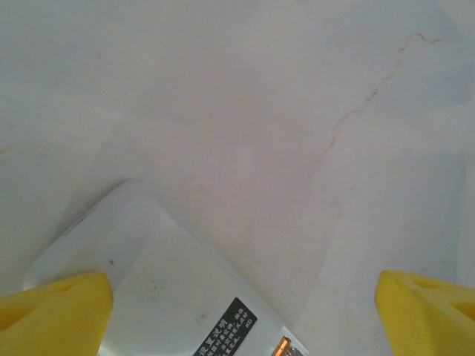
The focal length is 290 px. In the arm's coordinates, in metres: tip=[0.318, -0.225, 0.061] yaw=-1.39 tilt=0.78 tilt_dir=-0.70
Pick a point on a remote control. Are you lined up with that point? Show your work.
Remote control: pixel (159, 271)
Spot straight below the gripper: (202, 268)
Error right in the picture ≈ -0.017 m
Error up in the picture ≈ 0.002 m
Picture right, in the arm's axes = (cos(yaw), sin(yaw)) = (cos(-1.39), sin(-1.39)) = (0.180, -0.984)
Picture up, in the arm's axes = (-sin(yaw), cos(yaw)) = (0.984, 0.180)
Move = error right × picture right + error up × picture up = -0.017 × (0.180, -0.984) + 0.002 × (0.984, 0.180) = (-0.001, 0.017) m
Goal = tip + move = (0.318, -0.225) + (-0.001, 0.017) = (0.317, -0.208) m
Length of the move = √((-0.001)² + 0.017²) = 0.017 m
Lined up (within 0.02 m)? 0.017 < 0.02, so yes
